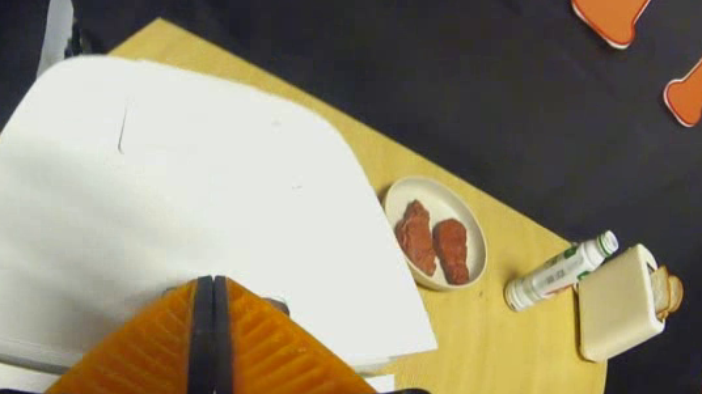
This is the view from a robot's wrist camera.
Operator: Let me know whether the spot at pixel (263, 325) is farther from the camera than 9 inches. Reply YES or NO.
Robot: NO.
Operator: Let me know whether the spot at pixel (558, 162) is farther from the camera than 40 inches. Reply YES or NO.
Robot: NO.
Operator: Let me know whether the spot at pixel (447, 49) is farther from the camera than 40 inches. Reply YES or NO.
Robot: NO.
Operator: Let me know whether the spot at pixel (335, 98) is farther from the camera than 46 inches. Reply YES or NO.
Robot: NO.
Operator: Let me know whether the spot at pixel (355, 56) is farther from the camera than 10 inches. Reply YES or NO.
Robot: YES.
